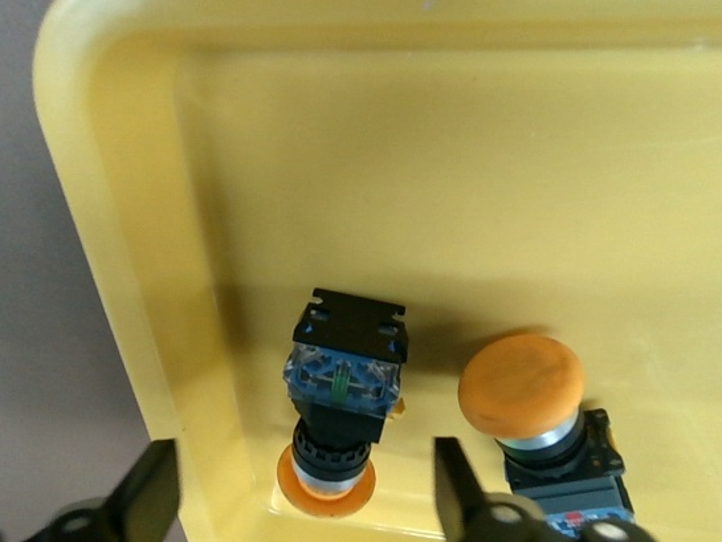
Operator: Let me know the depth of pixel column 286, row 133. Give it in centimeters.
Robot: about 15.0 centimeters
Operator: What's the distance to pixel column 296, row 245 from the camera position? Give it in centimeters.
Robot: about 17.0 centimeters
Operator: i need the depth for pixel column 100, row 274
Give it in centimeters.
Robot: about 15.1 centimeters
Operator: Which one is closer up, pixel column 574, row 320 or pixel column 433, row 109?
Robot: pixel column 433, row 109
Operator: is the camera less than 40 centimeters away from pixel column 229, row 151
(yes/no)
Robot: yes
